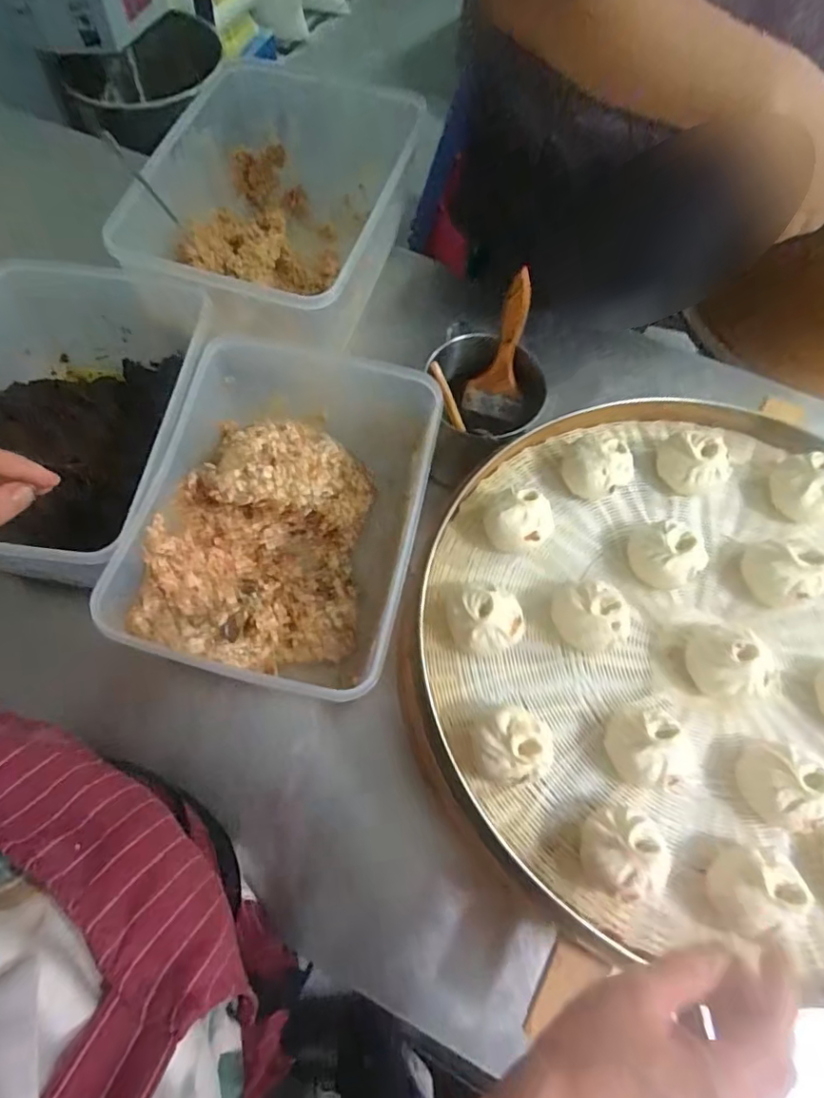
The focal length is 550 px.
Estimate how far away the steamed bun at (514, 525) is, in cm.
49.7
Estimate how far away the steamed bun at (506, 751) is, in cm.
42.3
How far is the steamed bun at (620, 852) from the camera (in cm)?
39.8
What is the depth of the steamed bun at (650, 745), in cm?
42.3
